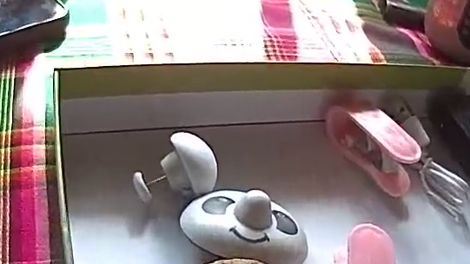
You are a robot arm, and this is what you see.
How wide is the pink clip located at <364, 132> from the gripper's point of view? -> Looks like 2.6 centimetres.
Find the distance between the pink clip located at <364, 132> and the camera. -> The depth is 23.6 centimetres.
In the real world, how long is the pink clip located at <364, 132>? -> It measures roughly 4.6 centimetres.
